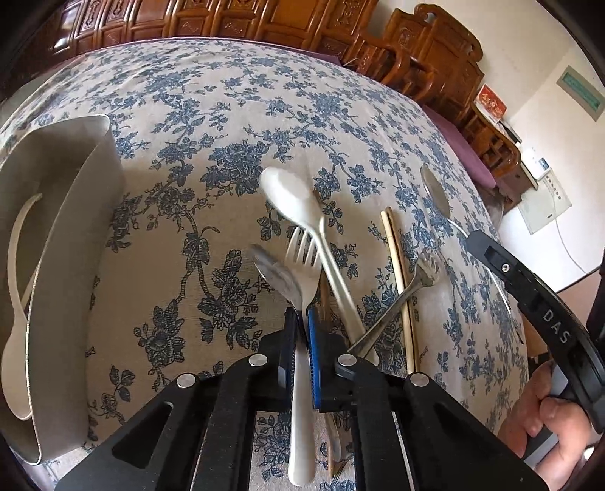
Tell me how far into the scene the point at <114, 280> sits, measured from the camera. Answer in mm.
106 mm

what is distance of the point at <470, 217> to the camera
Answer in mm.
283 mm

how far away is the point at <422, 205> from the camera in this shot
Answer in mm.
238 mm

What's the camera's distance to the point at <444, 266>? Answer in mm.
205 mm

